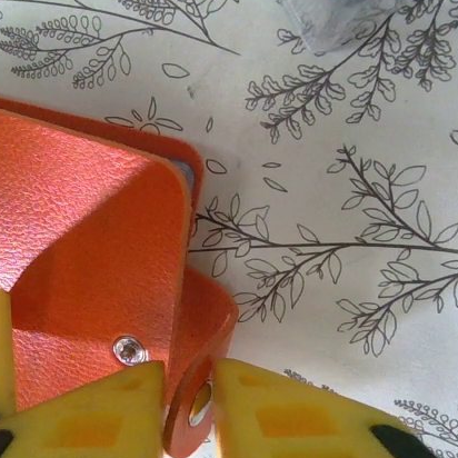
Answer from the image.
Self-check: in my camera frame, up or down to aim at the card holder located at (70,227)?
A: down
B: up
B
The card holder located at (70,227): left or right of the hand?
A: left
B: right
A
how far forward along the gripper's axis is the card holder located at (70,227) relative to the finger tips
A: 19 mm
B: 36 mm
A
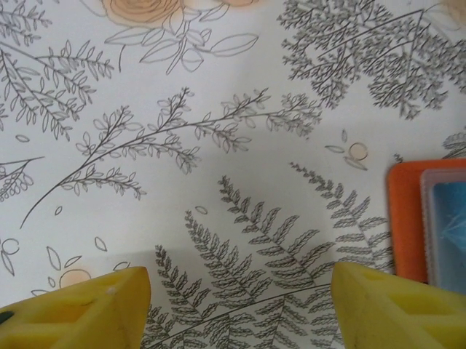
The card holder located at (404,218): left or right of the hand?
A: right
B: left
A
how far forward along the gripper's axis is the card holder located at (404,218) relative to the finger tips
23 mm.
